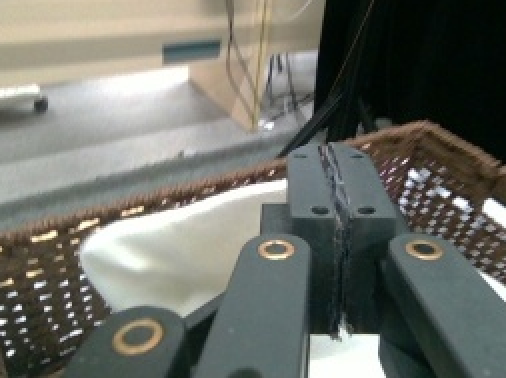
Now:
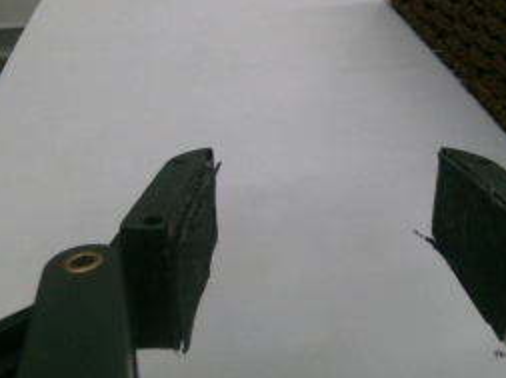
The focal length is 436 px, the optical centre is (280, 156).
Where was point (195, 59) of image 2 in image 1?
out of view
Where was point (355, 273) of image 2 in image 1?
out of view
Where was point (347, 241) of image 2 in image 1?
out of view
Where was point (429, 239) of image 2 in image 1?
out of view
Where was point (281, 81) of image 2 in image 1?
out of view
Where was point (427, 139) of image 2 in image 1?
out of view
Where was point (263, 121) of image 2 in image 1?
out of view
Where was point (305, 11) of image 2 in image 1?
out of view
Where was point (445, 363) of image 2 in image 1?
out of view
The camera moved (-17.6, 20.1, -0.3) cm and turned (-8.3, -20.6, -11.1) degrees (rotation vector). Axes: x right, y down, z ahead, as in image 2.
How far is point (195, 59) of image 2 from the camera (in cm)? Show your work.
Match in image 1: out of view, so can't triangulate
Estimated depth ≈ 27.5 cm
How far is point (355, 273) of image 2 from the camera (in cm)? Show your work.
Match in image 1: out of view, so can't triangulate
Estimated depth ≈ 16.9 cm
